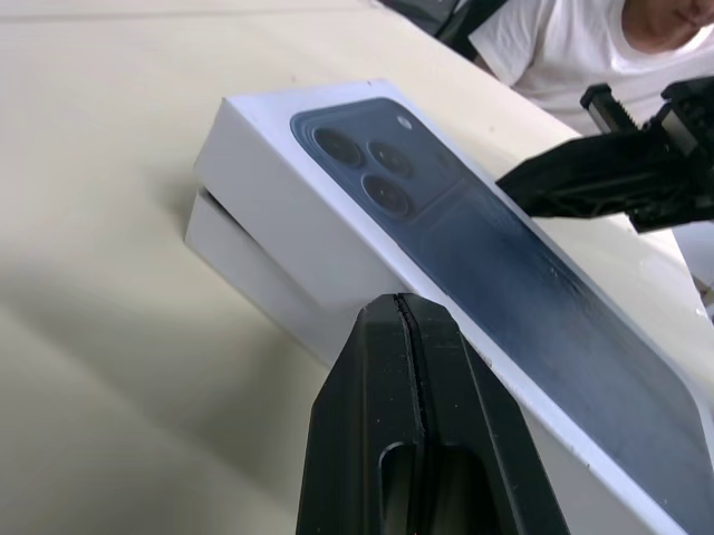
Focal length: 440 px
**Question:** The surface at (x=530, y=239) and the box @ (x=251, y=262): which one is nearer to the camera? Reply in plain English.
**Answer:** The box @ (x=251, y=262) is the nearer one.

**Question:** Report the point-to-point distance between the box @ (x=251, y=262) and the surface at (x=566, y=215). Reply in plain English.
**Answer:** Just about 13.7 centimeters.

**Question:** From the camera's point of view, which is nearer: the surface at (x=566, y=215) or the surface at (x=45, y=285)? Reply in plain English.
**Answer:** The surface at (x=45, y=285) is nearer.

